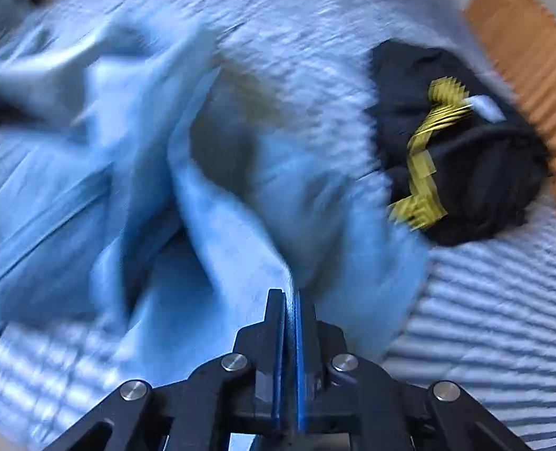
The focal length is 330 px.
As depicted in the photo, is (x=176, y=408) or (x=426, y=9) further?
(x=426, y=9)

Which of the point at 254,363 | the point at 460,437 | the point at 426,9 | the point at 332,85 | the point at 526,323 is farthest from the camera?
the point at 426,9

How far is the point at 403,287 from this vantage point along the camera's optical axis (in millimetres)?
264

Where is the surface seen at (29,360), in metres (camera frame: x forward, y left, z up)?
(0.171, 0.176, -0.098)

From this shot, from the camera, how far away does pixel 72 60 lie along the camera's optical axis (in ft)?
0.77

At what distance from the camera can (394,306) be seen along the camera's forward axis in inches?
10.01

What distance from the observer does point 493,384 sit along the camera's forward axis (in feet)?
0.78

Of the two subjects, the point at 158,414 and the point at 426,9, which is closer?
the point at 158,414

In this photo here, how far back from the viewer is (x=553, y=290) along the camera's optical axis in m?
0.32

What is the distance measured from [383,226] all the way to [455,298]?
10.1 cm

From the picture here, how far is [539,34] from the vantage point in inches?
21.36

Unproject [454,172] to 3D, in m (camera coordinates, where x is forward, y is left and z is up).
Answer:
(0.286, -0.170, 0.050)

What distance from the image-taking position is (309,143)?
320mm

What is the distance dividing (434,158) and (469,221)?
7.7cm

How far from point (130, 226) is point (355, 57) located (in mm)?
403

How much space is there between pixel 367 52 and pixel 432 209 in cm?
30.2

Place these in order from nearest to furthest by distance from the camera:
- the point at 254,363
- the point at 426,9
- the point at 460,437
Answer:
the point at 460,437 < the point at 254,363 < the point at 426,9

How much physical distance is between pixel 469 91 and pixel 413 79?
9.7cm

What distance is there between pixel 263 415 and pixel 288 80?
365 millimetres

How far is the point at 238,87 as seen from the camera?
1.104 feet

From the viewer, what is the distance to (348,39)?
45.7 centimetres

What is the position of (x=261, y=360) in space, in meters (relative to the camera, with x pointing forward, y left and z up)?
(0.081, 0.005, -0.035)
